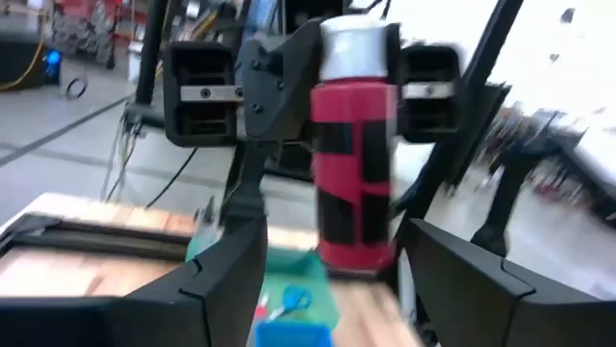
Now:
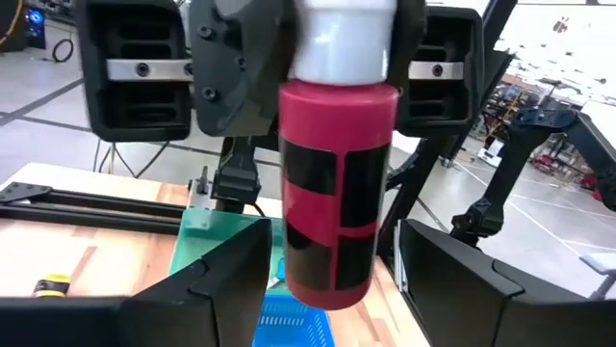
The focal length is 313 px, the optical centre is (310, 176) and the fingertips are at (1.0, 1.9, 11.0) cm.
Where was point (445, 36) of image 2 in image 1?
[434, 65]
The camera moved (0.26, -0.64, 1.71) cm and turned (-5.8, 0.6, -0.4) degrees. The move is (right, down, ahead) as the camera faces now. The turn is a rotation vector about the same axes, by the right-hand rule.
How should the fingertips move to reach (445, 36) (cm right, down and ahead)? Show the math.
Same point in image 1: (434, 65)
Lens distortion: small
Without the rotation = (434, 65) rotated by (5.8, -0.6, 0.4) degrees = (436, 29)
Shift in x = 436 - 445 = -9 px, too small to triangulate
Estimated depth ≈ 16.6 cm
Right of the camera = (x - centre x) · depth / focal length = (445 - 310) · 16.6 / 313 = 7.2 cm
Down from the camera = (y - centre y) · depth / focal length = (36 - 176) · 16.6 / 313 = -7.4 cm
From the fingertips = (right, down, depth) - fingertips = (7.2, -7.4, 16.6) - (1.0, 1.9, 11.0) = (6.2, -9.3, 5.6) cm
Would closing now pinch that exact spot? no
